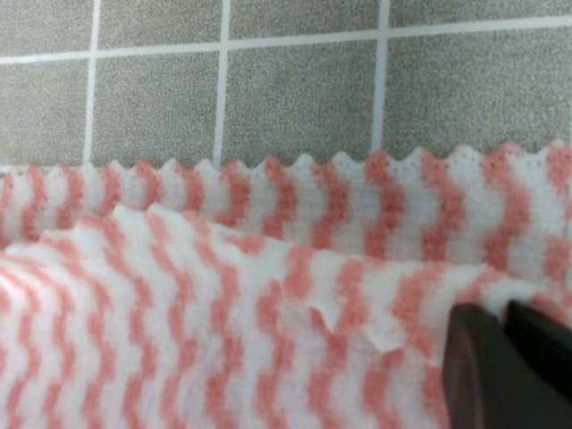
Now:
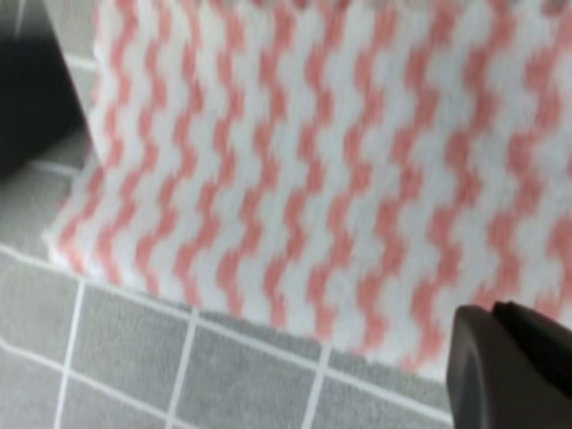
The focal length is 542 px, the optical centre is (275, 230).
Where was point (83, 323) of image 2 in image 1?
out of view
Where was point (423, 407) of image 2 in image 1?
out of view
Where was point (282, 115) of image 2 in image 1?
[111, 303]
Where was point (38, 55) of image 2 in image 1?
out of view
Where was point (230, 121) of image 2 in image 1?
[66, 315]
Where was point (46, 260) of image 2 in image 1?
out of view
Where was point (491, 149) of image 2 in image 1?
[296, 310]
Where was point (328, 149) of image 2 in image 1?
[156, 330]
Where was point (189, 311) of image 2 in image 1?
out of view
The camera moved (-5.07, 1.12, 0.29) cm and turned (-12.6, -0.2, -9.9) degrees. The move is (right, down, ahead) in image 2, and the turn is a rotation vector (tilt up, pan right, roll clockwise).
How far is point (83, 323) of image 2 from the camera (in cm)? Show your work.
Same point in image 1: out of view, so can't triangulate
Estimated depth: about 20.3 cm
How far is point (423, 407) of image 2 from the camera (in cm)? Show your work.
Same point in image 1: out of view, so can't triangulate
Estimated depth: about 16.3 cm
